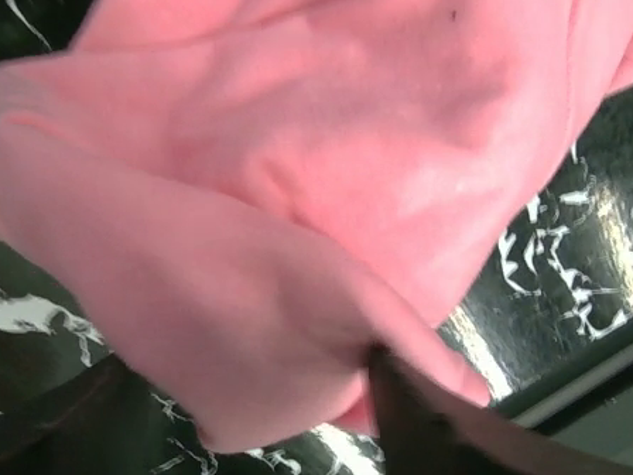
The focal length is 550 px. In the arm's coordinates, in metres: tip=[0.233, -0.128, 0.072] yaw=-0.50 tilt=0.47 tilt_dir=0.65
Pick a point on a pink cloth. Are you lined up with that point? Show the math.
Pink cloth: at (281, 147)
Going straight down, the gripper lands at: (256, 359)
Error right in the image ≈ 0.008 m
Error up in the image ≈ 0.054 m
Image right, in the arm's axes = (cos(yaw), sin(yaw)) = (cos(-0.50), sin(-0.50)) = (0.878, -0.479)
Image up, in the arm's axes = (-sin(yaw), cos(yaw)) = (0.479, 0.878)
Move = error right × image right + error up × image up = 0.008 × (0.878, -0.479) + 0.054 × (0.479, 0.878) = (0.033, 0.044) m
New position = tip + move = (0.233, -0.128) + (0.033, 0.044) = (0.266, -0.084) m
Length of the move = √(0.033² + 0.044²) = 0.055 m
Lined up (within 0.02 m)? 0.055 ≥ 0.02, so no
